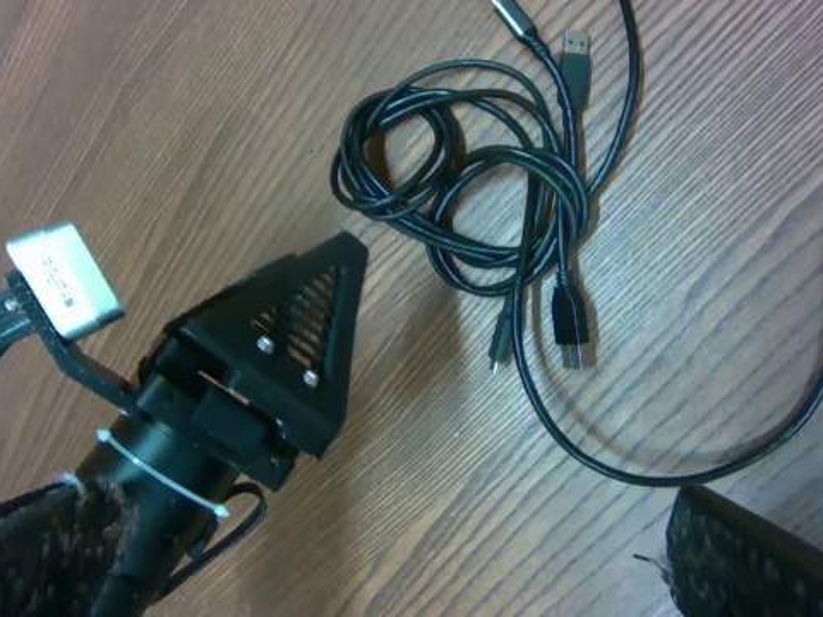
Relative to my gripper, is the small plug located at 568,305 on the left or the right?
right
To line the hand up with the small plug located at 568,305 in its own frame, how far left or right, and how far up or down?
right 8.3 centimetres, down 4.6 centimetres
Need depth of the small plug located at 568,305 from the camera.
28.1 centimetres
